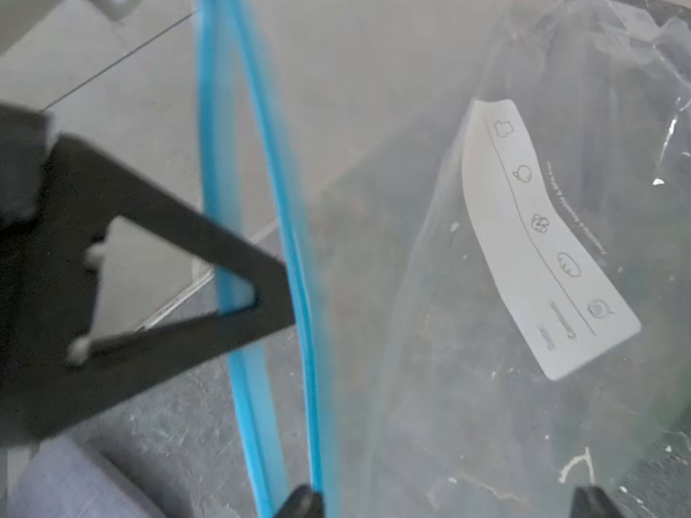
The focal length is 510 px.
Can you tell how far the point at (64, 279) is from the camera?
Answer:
about 135 mm
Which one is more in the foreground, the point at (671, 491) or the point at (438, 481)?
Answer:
the point at (671, 491)
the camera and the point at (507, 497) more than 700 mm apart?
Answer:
nope
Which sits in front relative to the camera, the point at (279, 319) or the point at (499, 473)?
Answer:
the point at (279, 319)
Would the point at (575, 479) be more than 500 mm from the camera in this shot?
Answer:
nope
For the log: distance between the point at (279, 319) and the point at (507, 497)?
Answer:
about 213 mm
